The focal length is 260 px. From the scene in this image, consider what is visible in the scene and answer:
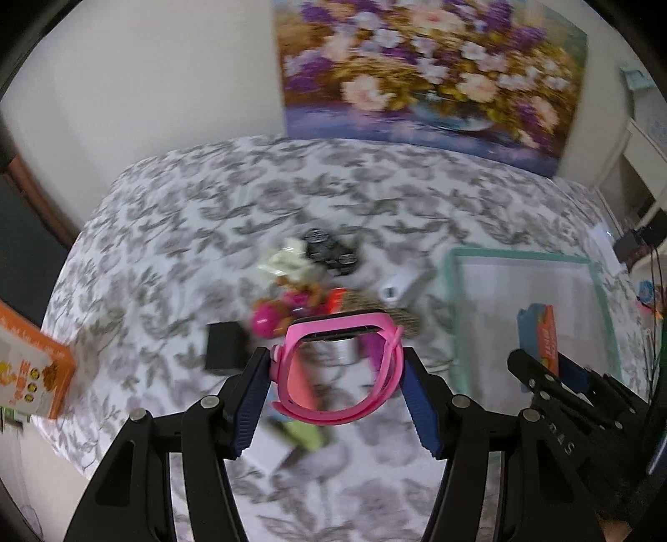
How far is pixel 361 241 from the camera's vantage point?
313 millimetres

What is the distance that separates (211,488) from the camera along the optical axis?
0.129 ft

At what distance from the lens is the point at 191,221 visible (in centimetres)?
35.1

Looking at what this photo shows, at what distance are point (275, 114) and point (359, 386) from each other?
49.9 centimetres

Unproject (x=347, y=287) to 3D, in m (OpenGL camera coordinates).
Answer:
(0.017, -0.001, -0.286)

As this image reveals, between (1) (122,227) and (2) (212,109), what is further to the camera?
(2) (212,109)

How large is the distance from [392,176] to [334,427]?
1.163ft

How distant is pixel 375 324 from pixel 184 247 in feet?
1.074

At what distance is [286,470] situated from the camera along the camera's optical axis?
19.7cm

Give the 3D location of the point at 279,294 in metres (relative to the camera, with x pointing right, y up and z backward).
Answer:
(-0.059, -0.009, -0.285)

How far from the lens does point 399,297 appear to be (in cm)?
23.6

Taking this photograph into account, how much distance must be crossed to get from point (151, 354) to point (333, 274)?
0.250 metres

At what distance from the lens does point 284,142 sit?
0.435 m

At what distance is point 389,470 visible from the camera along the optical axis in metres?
0.193

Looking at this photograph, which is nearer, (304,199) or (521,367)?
(521,367)

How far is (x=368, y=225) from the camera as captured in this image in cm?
32.4

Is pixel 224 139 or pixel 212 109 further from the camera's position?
pixel 224 139
